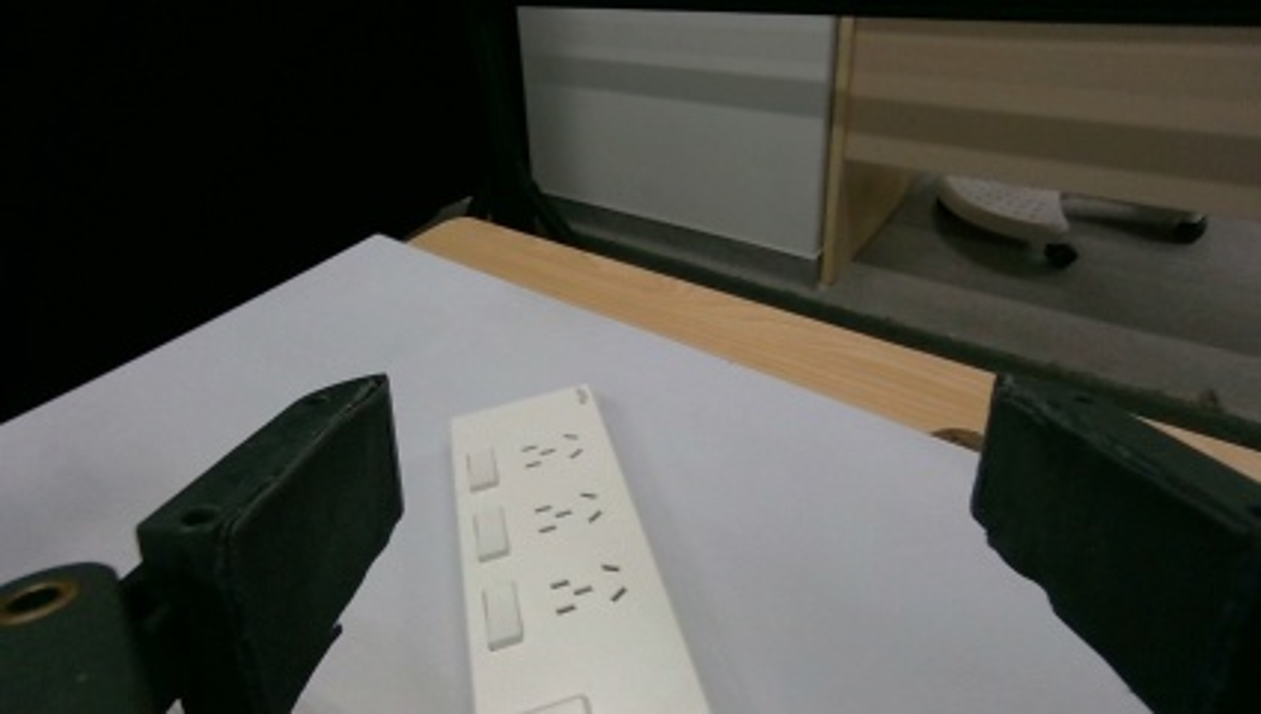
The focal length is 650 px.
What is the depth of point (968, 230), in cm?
174.0
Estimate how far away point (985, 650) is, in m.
0.26
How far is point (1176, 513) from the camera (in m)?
0.07
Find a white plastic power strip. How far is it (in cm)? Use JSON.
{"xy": [575, 635], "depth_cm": 26.2}
